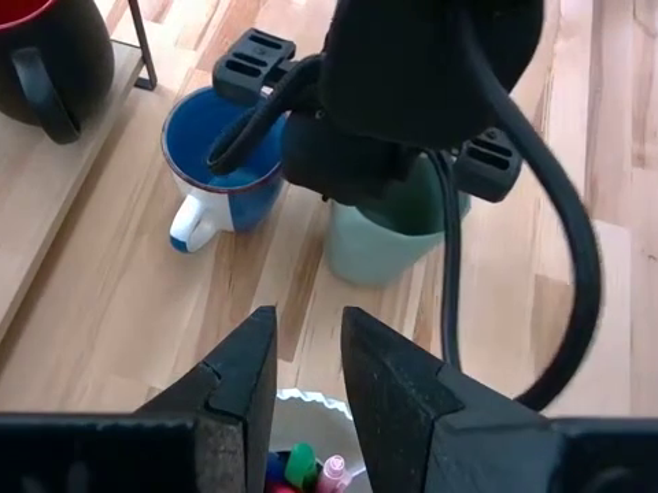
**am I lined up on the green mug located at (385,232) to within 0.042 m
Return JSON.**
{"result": false}

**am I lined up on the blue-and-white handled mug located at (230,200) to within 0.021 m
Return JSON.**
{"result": false}

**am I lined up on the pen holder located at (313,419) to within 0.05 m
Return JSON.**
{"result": false}

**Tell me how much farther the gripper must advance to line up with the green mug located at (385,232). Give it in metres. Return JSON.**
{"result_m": 0.165}

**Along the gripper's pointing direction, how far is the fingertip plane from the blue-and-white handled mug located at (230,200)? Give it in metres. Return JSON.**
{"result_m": 0.192}

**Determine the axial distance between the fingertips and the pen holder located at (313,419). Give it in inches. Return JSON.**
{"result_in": 3.3}

